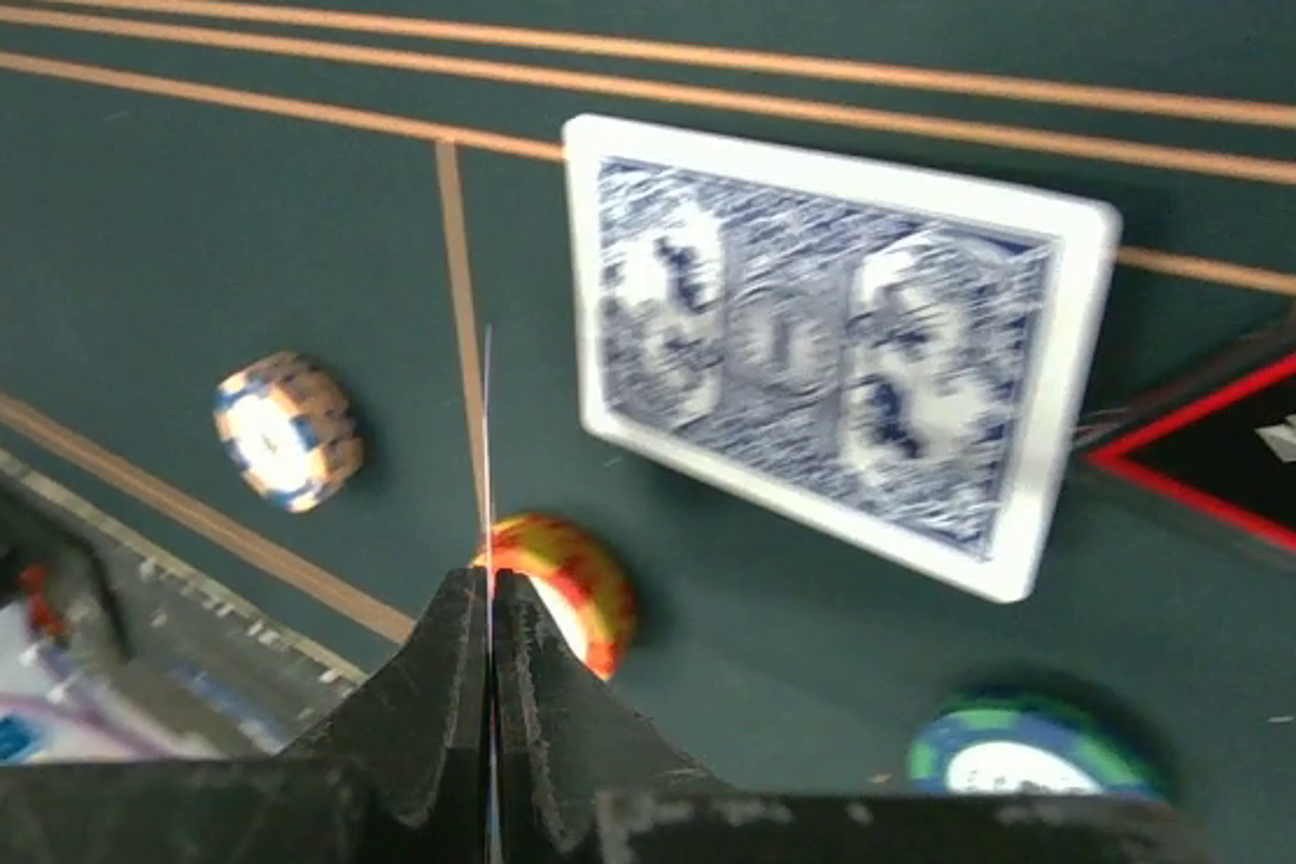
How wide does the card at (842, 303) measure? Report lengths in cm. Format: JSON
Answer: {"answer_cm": 8.6}
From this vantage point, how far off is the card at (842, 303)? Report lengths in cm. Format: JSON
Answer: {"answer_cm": 15.3}
